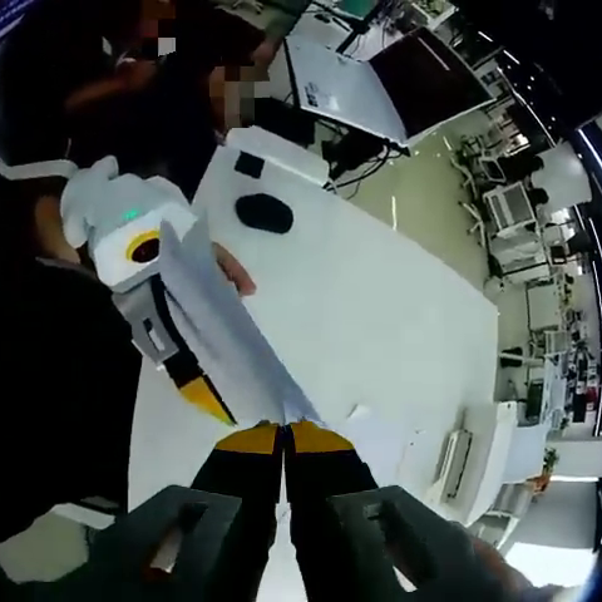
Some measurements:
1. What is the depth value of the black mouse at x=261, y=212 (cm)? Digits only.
42.5
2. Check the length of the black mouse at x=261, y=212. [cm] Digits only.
10.5
